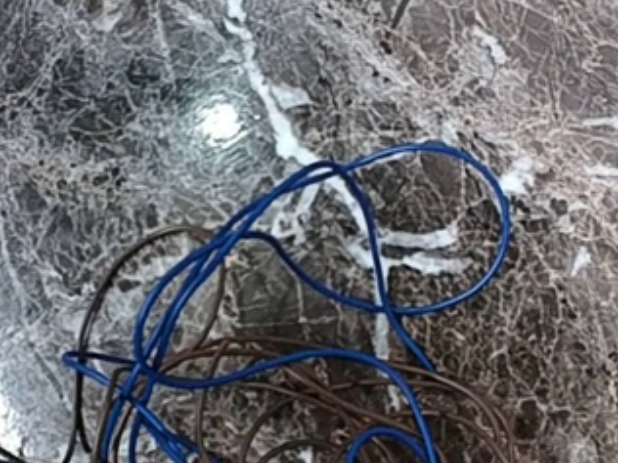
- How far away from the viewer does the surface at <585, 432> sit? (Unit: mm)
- 172 millimetres.
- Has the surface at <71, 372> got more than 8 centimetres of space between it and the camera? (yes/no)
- Yes.
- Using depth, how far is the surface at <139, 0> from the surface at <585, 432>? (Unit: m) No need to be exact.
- It comes to 0.20 metres.
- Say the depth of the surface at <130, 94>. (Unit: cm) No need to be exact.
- Roughly 22 centimetres.
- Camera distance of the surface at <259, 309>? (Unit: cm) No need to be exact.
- 19 centimetres.
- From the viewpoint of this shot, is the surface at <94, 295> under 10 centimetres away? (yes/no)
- No.
